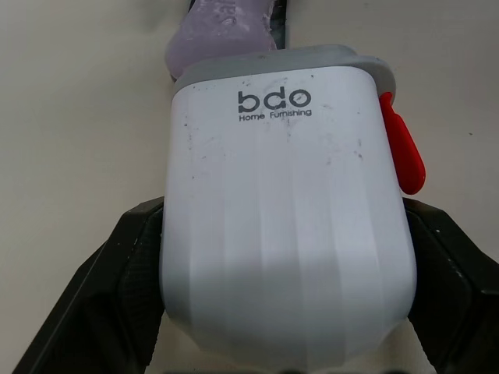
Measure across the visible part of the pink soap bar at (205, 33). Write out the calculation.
Real size ≈ 4.6 cm
Edges: (168, 44), (270, 14)
Size in the image = √((270 - 168)² + (44 - 14)²) = 106 px
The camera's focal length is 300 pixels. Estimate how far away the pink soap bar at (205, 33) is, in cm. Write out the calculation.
Distance from the camera = focal length × real size / size in the image = 300 × 4.6 / 106 = 13.0 cm
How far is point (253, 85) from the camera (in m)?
0.083
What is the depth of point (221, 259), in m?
0.065
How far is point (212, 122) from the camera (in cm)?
8.0
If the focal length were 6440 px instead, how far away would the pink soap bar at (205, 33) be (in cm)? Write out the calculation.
Distance from the camera = focal length × real size / size in the image = 6440 × 4.6 / 106 = 279.5 cm
